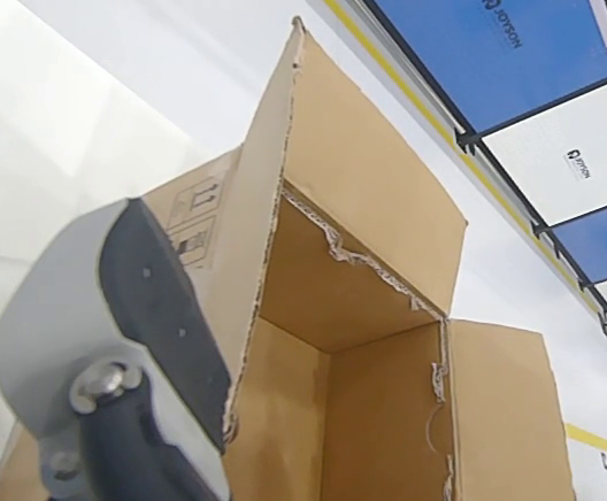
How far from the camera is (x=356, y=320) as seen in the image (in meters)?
0.588

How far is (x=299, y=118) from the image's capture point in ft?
1.411

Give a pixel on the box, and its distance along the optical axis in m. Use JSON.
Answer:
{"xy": [377, 202], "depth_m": 0.497}

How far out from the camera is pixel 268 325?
1.980 feet

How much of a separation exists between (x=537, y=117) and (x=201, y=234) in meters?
3.021

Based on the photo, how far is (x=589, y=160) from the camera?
320.0cm

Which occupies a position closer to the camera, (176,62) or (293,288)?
(293,288)

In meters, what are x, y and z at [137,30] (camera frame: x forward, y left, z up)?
(1.454, 0.415, 0.556)

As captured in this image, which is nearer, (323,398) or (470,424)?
(470,424)

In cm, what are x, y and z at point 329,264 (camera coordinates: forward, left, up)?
(49.8, -2.4, -1.2)

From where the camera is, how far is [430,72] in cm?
272.3

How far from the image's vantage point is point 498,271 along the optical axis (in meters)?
3.050

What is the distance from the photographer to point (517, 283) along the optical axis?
325.0 centimetres

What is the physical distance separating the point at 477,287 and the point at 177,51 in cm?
186.3

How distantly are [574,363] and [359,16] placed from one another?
2.824 m

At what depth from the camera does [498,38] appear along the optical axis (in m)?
2.518

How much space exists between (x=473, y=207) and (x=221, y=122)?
1.835m

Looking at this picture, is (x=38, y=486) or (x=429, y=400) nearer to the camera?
(x=38, y=486)
